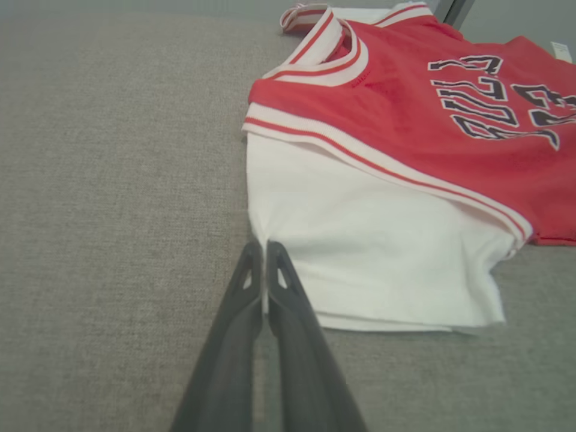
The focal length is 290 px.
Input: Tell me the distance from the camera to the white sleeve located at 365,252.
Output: 134 mm
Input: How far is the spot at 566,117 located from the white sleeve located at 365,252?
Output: 226 mm
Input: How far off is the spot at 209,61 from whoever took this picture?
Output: 230 mm
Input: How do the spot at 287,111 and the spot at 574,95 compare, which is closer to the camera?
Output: The spot at 287,111
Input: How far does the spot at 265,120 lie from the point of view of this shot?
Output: 170 mm
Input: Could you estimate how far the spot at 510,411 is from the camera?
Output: 116 mm
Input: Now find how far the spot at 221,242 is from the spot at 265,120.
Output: 77 mm
